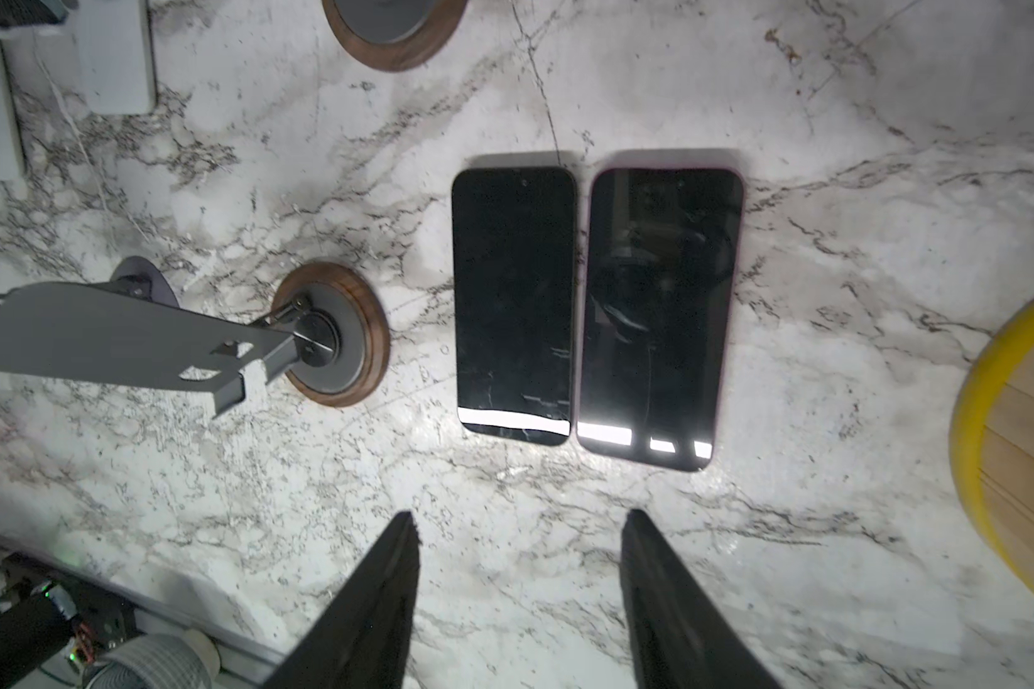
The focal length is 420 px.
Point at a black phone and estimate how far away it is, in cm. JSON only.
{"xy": [511, 206], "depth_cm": 23.1}
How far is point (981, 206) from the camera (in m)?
0.177
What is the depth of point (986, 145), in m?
0.174
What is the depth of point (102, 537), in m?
0.426
